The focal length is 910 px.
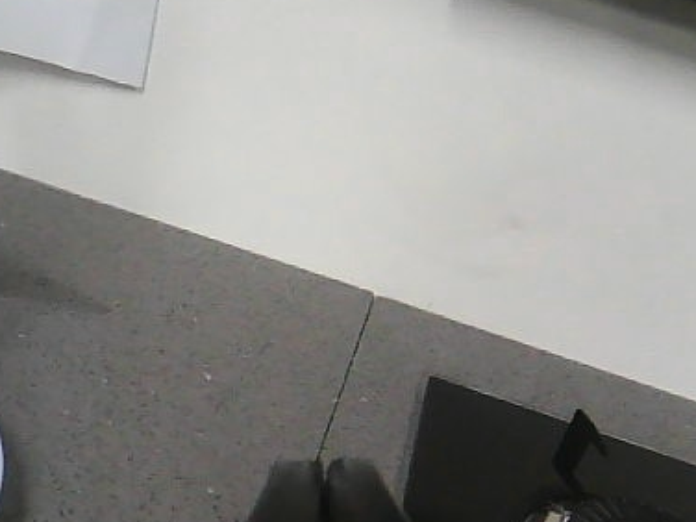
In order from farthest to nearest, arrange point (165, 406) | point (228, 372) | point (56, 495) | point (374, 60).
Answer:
1. point (374, 60)
2. point (228, 372)
3. point (165, 406)
4. point (56, 495)

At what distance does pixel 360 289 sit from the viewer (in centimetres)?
77.3

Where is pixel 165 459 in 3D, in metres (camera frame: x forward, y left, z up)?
(0.536, 0.107, -0.119)

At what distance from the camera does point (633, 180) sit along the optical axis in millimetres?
693

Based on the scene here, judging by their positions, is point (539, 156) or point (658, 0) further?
point (539, 156)

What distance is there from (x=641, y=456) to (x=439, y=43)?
0.34 m

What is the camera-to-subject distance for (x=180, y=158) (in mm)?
756

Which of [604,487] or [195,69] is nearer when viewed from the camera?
[604,487]

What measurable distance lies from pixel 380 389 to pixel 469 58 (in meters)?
0.25

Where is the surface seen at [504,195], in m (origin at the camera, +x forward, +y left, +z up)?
(0.717, -0.123, 0.051)

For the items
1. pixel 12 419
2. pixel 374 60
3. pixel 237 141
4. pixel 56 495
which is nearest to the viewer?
pixel 56 495

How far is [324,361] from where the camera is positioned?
2.189ft

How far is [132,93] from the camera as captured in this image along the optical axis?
74.0cm

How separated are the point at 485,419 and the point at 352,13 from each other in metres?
0.31

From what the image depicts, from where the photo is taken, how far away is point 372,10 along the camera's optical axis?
0.68 meters

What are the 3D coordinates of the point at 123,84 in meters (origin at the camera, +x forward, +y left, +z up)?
(0.734, 0.178, 0.141)

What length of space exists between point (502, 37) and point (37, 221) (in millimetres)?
388

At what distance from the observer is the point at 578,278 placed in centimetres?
73.6

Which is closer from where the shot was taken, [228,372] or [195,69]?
[228,372]

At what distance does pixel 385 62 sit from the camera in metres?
0.69

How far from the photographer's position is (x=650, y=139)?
2.227ft

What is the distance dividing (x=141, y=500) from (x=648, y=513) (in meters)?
0.30

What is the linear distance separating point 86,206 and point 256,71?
192mm
